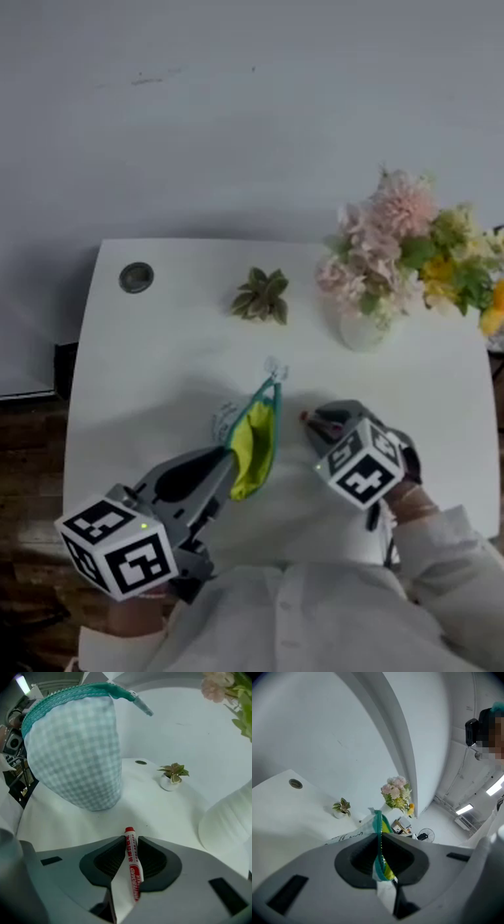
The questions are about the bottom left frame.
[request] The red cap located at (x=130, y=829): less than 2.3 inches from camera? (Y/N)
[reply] N
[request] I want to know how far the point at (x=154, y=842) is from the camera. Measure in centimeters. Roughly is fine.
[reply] Depth: 8 centimeters.
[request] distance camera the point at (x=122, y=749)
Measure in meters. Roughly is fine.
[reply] 0.72 meters, roughly.
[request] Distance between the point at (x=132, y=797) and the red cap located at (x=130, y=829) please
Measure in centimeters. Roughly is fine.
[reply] It comes to 8 centimeters.
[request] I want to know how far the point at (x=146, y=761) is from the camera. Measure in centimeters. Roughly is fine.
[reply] Roughly 39 centimeters.
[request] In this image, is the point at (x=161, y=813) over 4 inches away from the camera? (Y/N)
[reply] Y
